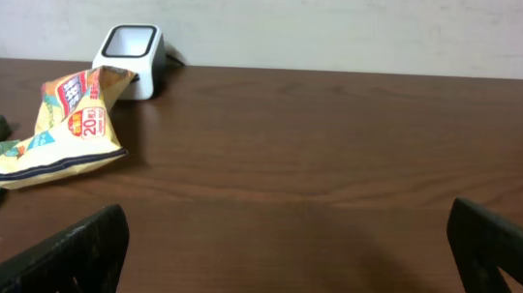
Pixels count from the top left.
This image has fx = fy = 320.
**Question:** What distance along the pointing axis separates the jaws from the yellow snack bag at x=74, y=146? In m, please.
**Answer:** ~0.191 m

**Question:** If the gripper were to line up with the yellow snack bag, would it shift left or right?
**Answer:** left

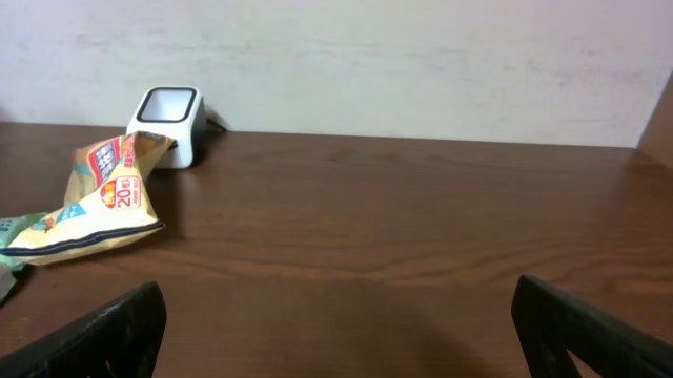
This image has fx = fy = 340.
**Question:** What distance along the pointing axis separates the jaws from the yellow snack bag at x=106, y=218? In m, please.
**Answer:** ~0.191 m

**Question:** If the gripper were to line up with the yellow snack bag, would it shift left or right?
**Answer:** left

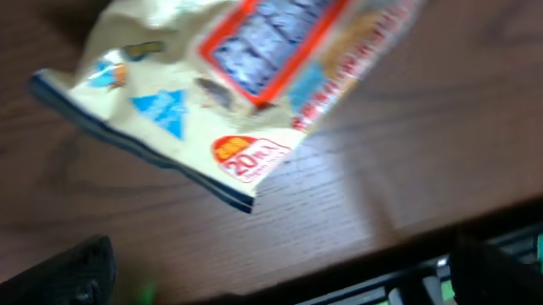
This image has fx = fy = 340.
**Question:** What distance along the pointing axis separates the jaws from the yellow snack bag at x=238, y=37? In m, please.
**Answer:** ~0.090 m

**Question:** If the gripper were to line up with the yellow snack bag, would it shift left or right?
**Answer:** left

